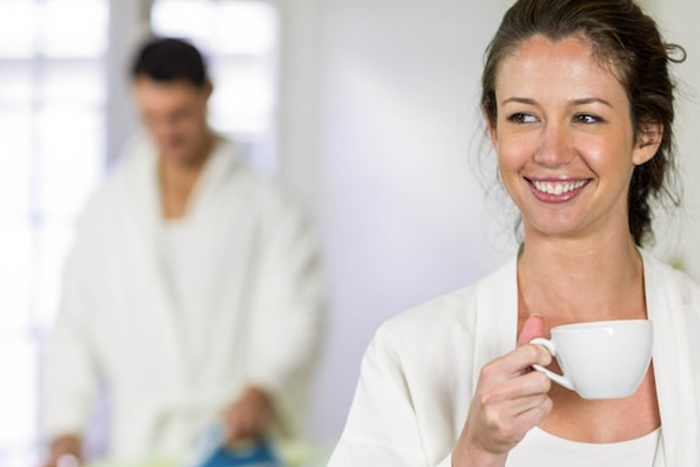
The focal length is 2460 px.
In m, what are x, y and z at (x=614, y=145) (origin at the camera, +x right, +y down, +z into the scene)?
(0.17, -0.06, 1.59)

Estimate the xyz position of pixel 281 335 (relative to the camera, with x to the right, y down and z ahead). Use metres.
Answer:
(-0.12, 0.18, 4.25)

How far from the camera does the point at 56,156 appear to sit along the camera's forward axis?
569cm

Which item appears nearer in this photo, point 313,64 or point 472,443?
point 472,443

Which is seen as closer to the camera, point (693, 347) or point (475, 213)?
point (693, 347)

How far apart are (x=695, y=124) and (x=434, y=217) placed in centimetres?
56

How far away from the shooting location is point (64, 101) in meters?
5.67

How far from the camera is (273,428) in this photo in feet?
13.6

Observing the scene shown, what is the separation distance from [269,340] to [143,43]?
139 cm

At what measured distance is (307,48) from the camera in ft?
18.4

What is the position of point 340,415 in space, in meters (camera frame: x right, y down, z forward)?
(-0.02, 0.35, 4.67)

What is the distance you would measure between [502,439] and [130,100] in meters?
4.22

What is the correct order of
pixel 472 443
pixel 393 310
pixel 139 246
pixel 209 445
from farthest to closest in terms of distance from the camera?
pixel 393 310
pixel 139 246
pixel 209 445
pixel 472 443

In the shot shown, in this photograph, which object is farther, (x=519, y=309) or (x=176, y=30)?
(x=176, y=30)

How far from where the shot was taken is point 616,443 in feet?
5.44

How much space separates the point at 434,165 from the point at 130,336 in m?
0.87

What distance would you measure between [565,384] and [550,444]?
20 centimetres

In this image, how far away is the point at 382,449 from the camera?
1646 mm

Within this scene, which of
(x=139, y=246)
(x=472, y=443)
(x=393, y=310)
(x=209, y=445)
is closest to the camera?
(x=472, y=443)

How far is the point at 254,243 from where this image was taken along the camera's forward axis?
4.37m

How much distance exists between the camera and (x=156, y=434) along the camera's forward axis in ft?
13.7

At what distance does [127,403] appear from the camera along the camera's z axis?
13.8 feet

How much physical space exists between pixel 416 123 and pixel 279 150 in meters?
0.85
